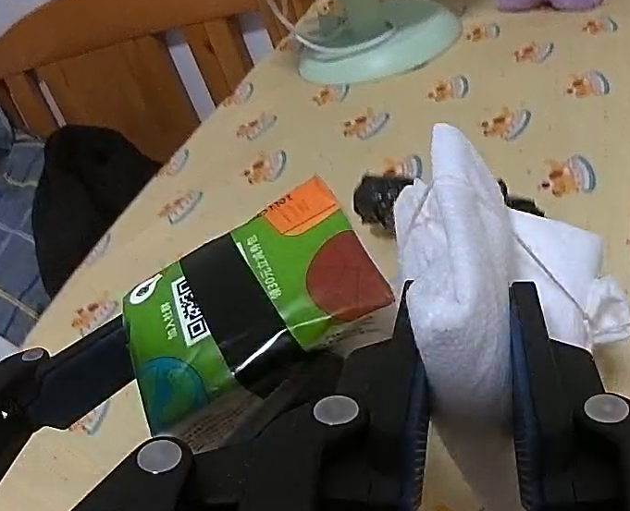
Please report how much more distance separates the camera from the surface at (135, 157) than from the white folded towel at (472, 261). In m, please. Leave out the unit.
0.833
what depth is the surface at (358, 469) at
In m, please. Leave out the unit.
0.079
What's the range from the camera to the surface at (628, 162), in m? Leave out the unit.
0.316
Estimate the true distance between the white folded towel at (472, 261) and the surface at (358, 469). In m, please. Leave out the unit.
0.051
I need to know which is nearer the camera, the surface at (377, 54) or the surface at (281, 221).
surface at (281, 221)
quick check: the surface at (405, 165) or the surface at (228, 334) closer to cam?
surface at (228, 334)
